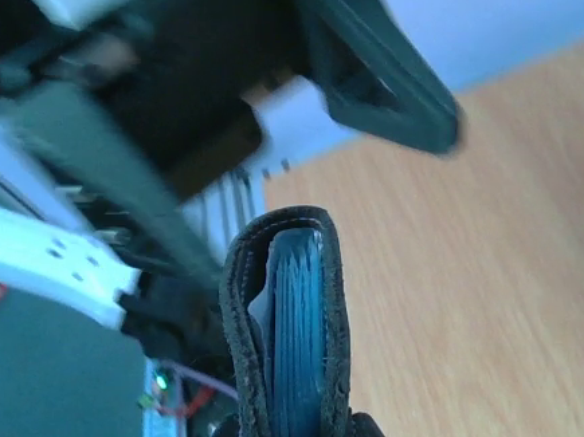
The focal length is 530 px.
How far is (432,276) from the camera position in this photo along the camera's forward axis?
0.514 meters

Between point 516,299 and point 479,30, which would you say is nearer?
point 516,299

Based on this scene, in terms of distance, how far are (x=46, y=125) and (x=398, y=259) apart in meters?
0.446

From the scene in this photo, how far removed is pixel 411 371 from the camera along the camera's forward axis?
1.513 feet

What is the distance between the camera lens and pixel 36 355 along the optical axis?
0.664 metres

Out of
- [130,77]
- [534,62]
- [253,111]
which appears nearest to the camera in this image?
[130,77]

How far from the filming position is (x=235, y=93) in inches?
7.43

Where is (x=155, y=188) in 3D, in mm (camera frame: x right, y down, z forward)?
(-33, -7, 130)

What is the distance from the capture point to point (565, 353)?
419mm

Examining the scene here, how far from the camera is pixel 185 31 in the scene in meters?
0.162

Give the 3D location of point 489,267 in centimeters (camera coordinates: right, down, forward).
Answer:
(18.7, 4.7, 49.6)

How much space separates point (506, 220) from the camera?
52.1cm

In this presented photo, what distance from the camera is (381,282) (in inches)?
20.99

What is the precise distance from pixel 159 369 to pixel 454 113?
0.493 m

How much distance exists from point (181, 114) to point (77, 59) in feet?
0.119

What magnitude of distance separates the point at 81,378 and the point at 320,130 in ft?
1.474

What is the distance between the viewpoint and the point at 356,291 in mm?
538

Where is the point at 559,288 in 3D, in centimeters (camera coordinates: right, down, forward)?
(23.4, 6.2, 45.6)

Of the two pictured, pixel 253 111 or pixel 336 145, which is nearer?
pixel 253 111

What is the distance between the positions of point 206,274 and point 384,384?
38.1 centimetres

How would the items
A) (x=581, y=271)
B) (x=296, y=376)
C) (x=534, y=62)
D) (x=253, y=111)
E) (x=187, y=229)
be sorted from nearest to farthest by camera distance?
(x=296, y=376) < (x=187, y=229) < (x=253, y=111) < (x=581, y=271) < (x=534, y=62)

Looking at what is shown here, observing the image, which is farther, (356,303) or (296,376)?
(356,303)

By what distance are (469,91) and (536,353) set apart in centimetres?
35.3
